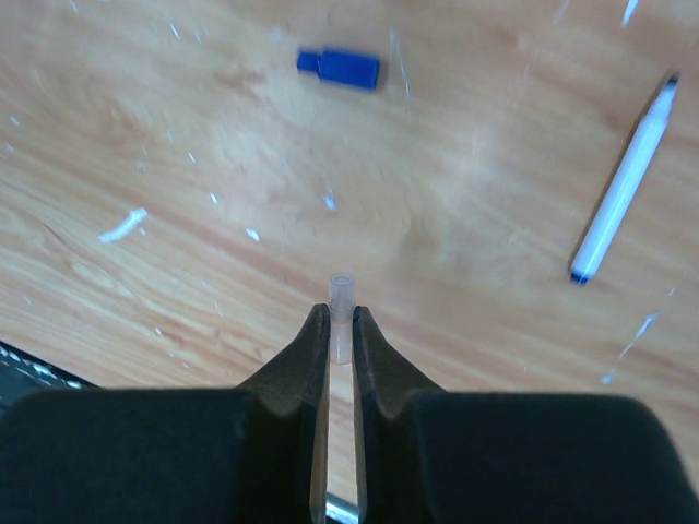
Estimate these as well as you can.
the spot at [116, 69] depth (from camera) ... 7.7 inches
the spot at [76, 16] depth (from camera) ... 7.5 inches
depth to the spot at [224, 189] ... 8.1 inches
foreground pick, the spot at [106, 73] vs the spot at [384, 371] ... the spot at [384, 371]
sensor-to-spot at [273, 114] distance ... 7.5 inches
